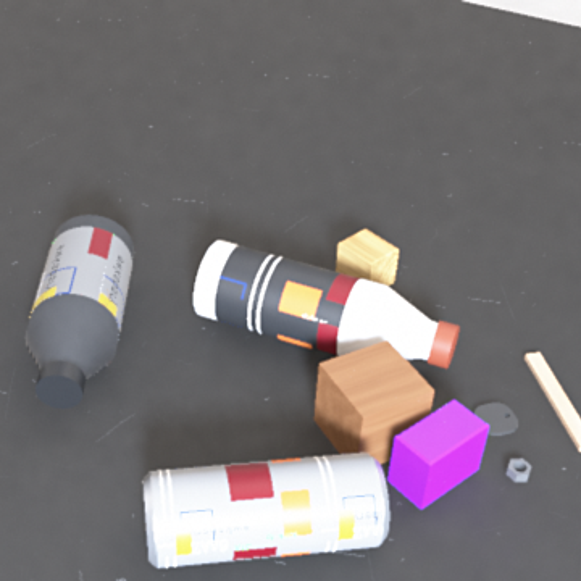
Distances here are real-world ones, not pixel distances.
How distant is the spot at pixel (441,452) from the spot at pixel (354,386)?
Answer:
approximately 6.6 cm
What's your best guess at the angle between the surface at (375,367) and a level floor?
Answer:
approximately 0 degrees
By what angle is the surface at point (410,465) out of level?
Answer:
approximately 90 degrees
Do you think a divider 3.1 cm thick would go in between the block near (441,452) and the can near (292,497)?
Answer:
no
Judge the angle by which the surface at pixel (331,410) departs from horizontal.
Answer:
approximately 90 degrees
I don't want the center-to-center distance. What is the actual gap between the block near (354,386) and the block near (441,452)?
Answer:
approximately 0.7 cm
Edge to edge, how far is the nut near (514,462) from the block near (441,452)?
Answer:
approximately 1.7 cm
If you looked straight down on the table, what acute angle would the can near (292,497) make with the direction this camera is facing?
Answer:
approximately 78 degrees
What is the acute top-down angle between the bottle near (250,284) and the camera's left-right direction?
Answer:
approximately 21 degrees
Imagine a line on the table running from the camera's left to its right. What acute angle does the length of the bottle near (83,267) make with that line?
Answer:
approximately 90 degrees
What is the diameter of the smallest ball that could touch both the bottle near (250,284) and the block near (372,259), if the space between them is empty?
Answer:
approximately 2.9 cm
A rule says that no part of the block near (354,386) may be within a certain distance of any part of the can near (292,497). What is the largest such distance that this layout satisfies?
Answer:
approximately 1.5 cm
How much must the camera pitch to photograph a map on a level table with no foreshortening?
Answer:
approximately 51 degrees
